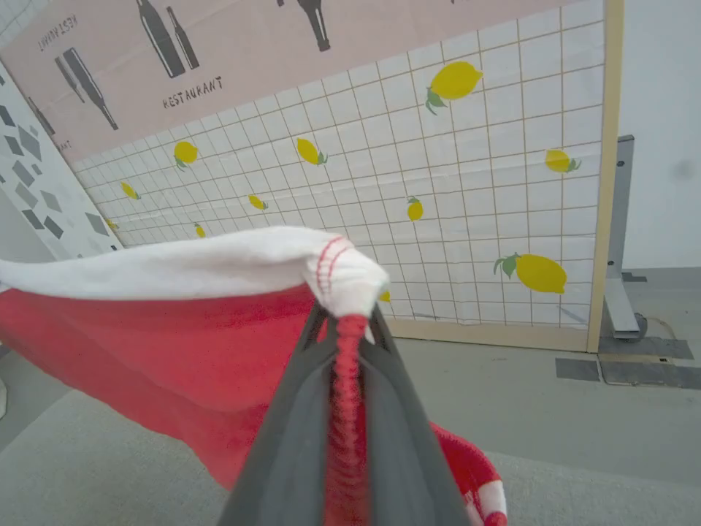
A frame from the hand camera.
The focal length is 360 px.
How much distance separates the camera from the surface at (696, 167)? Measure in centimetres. About 62.6 centimetres.
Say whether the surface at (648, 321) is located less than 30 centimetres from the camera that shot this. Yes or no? No.
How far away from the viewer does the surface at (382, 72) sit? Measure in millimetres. About 554 millimetres.
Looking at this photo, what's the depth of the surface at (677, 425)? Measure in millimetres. About 568 millimetres.
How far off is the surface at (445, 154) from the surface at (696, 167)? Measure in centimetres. About 44.4 centimetres.
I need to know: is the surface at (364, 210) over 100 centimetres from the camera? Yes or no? No.
